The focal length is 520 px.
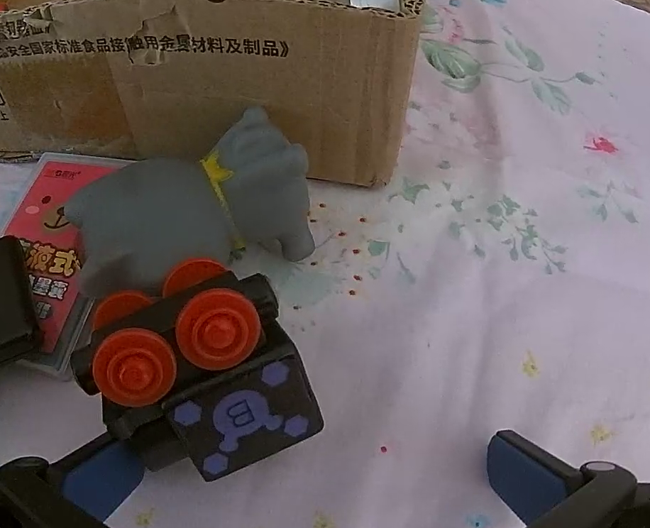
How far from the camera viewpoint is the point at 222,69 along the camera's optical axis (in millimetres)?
155

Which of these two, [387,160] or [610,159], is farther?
[610,159]

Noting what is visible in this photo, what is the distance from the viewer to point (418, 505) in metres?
0.14

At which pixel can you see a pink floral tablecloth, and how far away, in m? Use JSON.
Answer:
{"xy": [549, 250], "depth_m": 0.186}

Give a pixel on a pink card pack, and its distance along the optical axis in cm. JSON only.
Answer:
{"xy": [52, 250], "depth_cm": 16.9}

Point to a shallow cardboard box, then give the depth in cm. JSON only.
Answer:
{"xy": [166, 86], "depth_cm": 16.3}

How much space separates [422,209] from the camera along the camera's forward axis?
0.634 ft

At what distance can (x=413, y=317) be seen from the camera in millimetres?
169

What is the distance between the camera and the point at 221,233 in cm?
14.6

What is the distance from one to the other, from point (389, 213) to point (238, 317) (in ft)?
0.32

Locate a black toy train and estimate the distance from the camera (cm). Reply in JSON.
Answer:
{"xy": [194, 370], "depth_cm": 11.0}

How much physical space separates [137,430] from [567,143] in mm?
210

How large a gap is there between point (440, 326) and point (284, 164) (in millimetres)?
71

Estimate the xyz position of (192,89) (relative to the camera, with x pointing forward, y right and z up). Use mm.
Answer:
(163, -43, 58)

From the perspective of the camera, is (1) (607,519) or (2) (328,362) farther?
(2) (328,362)

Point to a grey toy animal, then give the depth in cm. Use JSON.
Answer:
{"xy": [194, 207], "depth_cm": 14.5}

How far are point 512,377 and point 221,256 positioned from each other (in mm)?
97

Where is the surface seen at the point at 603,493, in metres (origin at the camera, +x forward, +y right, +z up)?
(0.074, 0.047, -0.037)

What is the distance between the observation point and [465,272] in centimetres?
17.9

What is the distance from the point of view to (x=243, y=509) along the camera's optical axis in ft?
0.44

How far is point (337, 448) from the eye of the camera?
14.5 centimetres

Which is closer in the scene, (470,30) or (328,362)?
(328,362)
